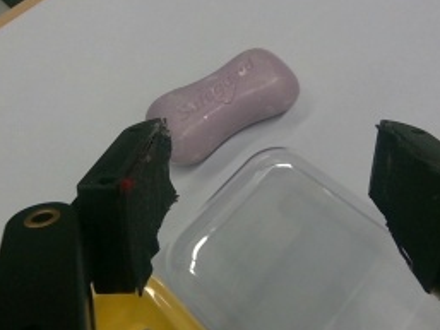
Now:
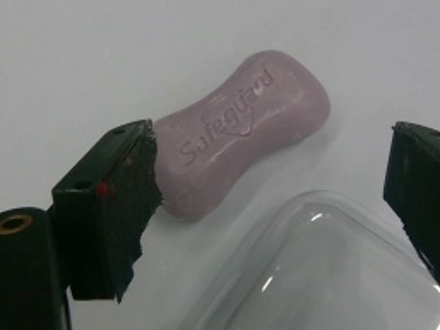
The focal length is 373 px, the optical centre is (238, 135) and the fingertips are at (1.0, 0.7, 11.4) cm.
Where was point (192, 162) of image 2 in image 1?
[186, 118]
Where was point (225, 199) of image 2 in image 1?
[209, 149]
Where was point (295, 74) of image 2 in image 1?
[272, 64]
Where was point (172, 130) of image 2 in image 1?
[174, 97]
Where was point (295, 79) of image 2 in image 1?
[272, 68]
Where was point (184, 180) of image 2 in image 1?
[178, 131]
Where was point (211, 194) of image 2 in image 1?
[198, 143]
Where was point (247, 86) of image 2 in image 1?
[234, 69]
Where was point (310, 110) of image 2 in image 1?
[281, 90]
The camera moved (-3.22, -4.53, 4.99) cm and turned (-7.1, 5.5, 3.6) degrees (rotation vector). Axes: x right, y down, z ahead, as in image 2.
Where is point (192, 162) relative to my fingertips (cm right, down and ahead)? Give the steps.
Same point in image 1: (186, 118)
Lens distortion: small
Without the rotation = (186, 118) rotated by (7.1, -5.5, -3.6) degrees = (145, 75)
Disparity in y = 75 - 162 = -87 px
Pixels from centre = 75 - 135 = -60 px
Depth = (focal length * move down - pixels from centre * move ahead) / disparity = (373 * (-4.53) - (-60) * 4.99) / (-87) = (-1689.69 - (-299.4)) / (-87) = -1390.29 / (-87) = 16.0 cm
Right of the camera = (x - centre x) * depth / focal length = (192 - 238) * 16.0 / 373 = -2.0 cm
Down from the camera = (y - centre y) * depth / focal length = (162 - 135) * 16.0 / 373 = 1.2 cm
Offset = (right, down, depth) - fingertips = (-2.0, 1.2, 16.0) - (1.0, 0.7, 11.4) = (-3.0, 0.5, 4.6) cm
Between the fingers? no
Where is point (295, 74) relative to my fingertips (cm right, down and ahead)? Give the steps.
Same point in image 1: (272, 64)
Lens distortion: small
Without the rotation = (272, 64) rotated by (7.1, -5.5, -3.6) degrees = (230, 14)
Disparity in x = 230 - 295 = -65 px
Pixels from centre = 230 - 238 = -8 px
Depth = (focal length * move right - pixels from centre * move ahead) / disparity = (373 * (-3.22) - (-8) * 4.99) / (-65) = (-1201.06 - (-39.92)) / (-65) = -1161.14 / (-65) = 17.9 cm
Right of the camera = (x - centre x) * depth / focal length = (295 - 238) * 17.9 / 373 = 2.7 cm
Down from the camera = (y - centre y) * depth / focal length = (74 - 135) * 17.9 / 373 = -2.9 cm
Offset = (right, down, depth) - fingertips = (2.7, -2.9, 17.9) - (1.0, 0.7, 11.4) = (1.7, -3.6, 6.5) cm
Between the fingers? no
